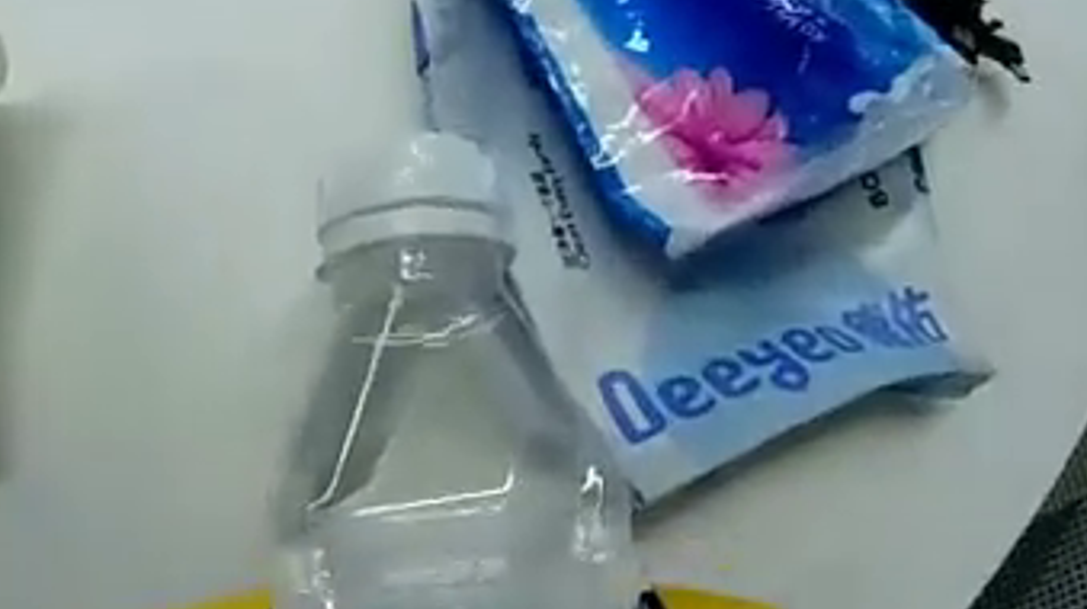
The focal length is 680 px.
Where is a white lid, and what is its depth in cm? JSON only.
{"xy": [431, 187], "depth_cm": 9.2}
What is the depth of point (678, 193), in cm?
12.0
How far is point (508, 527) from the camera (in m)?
0.084
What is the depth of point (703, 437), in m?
0.109
